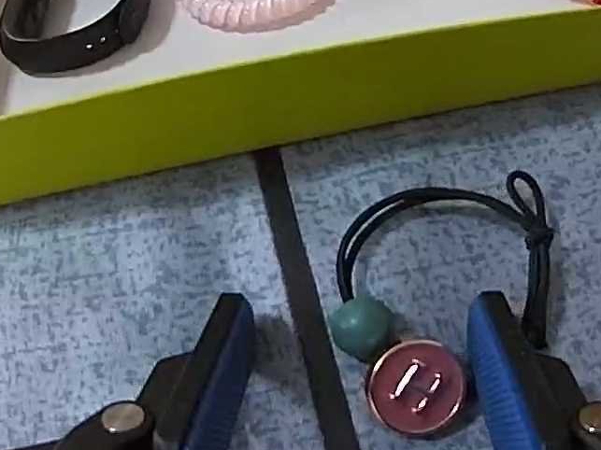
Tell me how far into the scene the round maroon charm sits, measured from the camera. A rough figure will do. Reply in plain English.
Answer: About 11 centimetres.
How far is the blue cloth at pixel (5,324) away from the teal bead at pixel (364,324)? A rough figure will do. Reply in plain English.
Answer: They're about 9 centimetres apart.
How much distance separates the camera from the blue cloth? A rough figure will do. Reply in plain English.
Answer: The blue cloth sits about 12 centimetres away.
